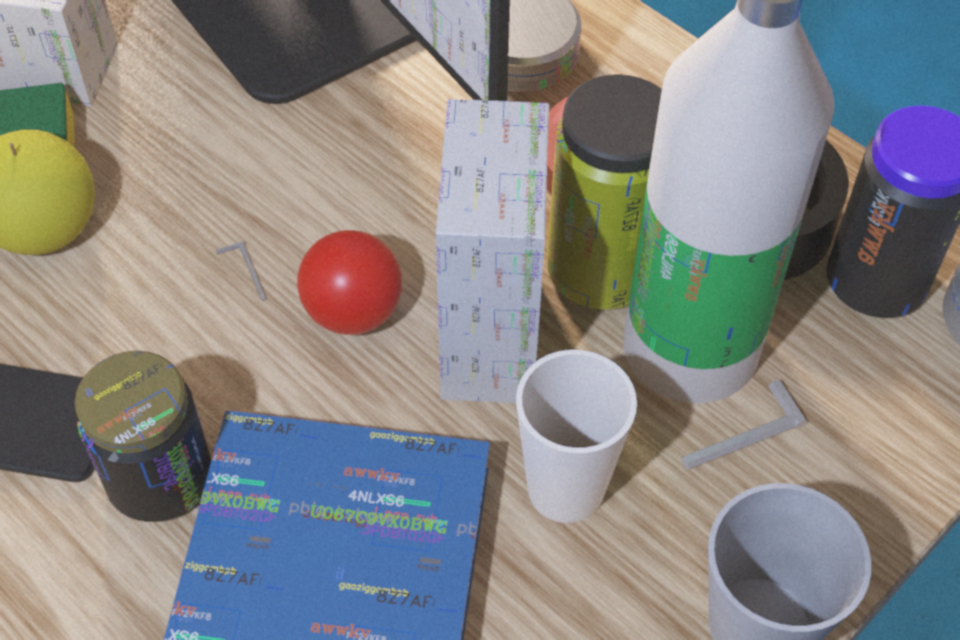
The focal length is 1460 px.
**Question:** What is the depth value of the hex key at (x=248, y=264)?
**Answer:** 97.4 cm

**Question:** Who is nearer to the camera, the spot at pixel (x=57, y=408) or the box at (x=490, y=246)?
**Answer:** The box at (x=490, y=246)

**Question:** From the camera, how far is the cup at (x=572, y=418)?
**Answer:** 86.3 cm

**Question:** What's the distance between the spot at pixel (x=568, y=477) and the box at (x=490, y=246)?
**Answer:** 13.7 cm

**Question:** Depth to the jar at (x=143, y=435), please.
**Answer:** 79.2 cm

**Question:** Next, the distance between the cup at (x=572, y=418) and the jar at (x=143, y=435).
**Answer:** 24.7 cm

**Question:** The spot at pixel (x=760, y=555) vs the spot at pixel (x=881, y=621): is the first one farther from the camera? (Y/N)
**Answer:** N

